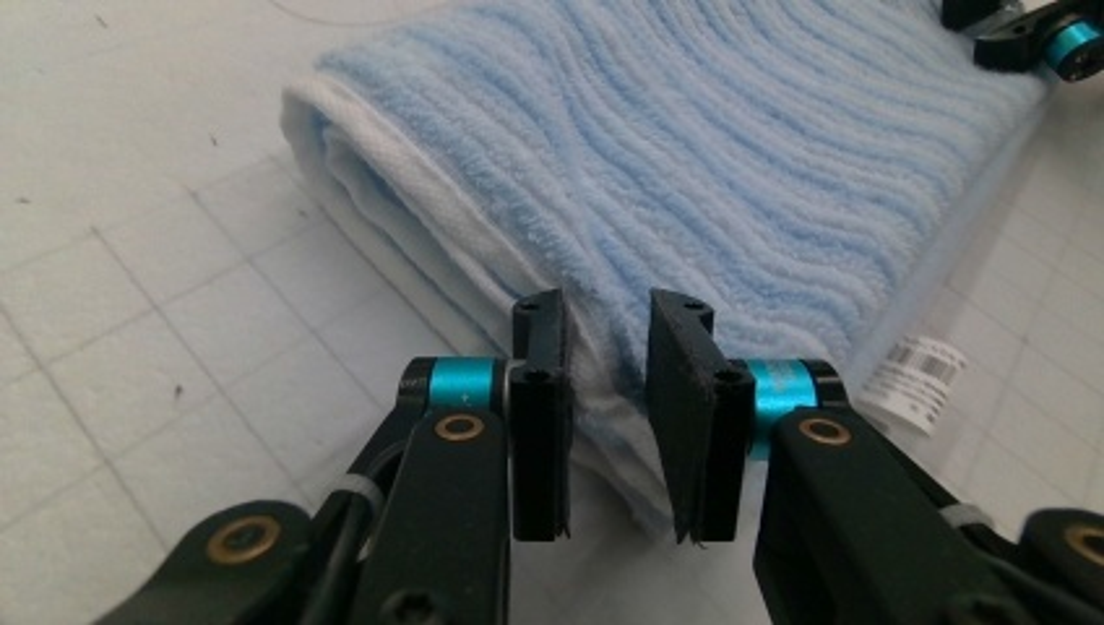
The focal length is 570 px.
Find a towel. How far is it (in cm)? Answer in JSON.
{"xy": [727, 167], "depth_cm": 14.7}
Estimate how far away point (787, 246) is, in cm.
12.8
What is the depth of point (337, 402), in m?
0.11
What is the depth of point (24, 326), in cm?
10.4
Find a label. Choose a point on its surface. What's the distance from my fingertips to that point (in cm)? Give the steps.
Where the fingertips would meet: pixel (600, 350), depth ≈ 11.4 cm
Label: pixel (917, 381), depth ≈ 11.3 cm
Ahead = object depth − fingertip depth = 11.3 − 11.4 = -0.1 cm
Right of the fingertips ≈ 6.4 cm
Down from the fingertips ≈ 0.6 cm
Straight-line distance = √(ahead² + right² + down²) = √((-0.1)² + 6.4² + 0.6²) = 6.4 cm
